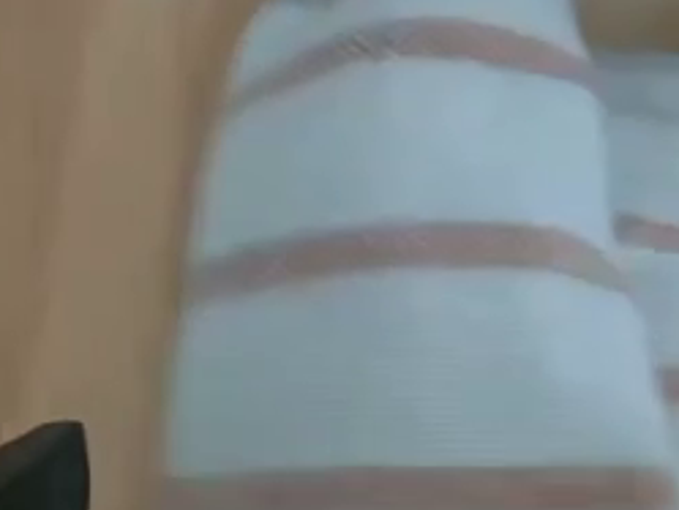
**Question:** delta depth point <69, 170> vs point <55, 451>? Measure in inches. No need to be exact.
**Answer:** 3in

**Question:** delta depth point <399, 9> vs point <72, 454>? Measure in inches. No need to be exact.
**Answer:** 2in

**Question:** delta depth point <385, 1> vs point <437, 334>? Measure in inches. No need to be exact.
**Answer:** 1in

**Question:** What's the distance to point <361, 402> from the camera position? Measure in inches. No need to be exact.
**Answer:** 5in

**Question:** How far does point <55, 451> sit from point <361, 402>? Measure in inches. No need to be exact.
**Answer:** 2in

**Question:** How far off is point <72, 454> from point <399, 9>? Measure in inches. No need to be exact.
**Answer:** 4in

